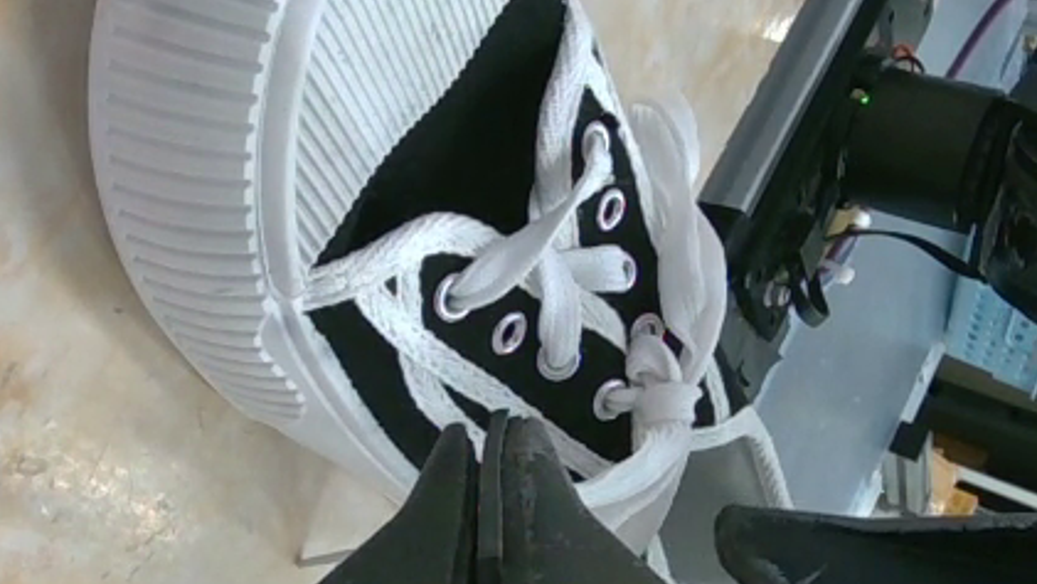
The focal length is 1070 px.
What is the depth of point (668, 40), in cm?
33.1
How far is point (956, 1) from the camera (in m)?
0.602
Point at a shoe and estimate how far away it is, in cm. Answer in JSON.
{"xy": [417, 245], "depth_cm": 17.8}
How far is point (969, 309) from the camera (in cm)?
87.8
